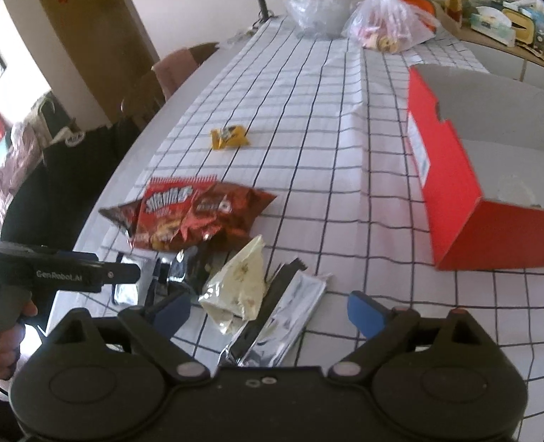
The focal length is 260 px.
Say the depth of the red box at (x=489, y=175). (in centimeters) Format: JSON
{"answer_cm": 24.8}
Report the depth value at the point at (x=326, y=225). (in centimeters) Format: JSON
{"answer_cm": 26.5}
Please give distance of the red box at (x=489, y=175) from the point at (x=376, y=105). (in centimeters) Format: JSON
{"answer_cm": 20.4}
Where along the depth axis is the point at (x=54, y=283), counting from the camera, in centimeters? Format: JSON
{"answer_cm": 12.6}
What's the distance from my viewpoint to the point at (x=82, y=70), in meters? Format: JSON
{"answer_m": 1.435}
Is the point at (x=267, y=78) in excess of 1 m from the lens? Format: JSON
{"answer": false}
